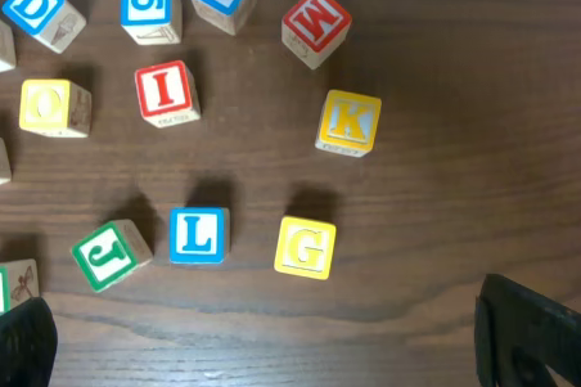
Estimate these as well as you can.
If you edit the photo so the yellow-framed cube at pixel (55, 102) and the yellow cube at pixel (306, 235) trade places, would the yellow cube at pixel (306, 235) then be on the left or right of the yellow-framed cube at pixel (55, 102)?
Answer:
Left.
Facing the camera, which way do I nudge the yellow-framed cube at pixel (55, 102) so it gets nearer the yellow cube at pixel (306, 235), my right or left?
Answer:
Left.
